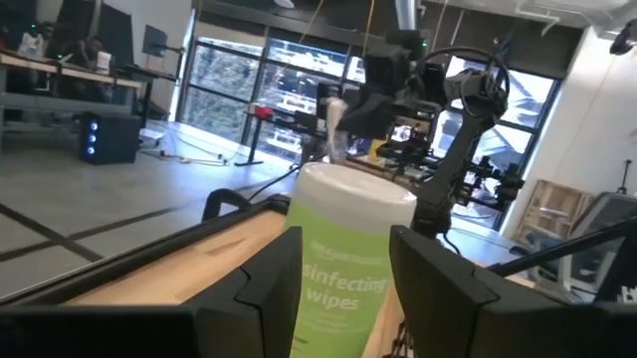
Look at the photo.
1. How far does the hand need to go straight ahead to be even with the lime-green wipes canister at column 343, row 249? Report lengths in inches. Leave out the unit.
4.7
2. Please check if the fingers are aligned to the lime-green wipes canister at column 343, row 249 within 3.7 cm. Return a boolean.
False
